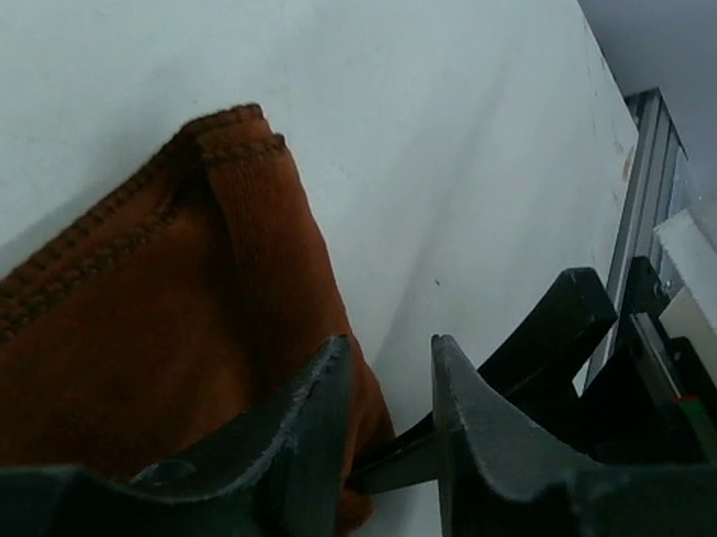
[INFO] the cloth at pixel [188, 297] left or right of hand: Left
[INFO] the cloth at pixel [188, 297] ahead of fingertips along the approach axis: 0.9in
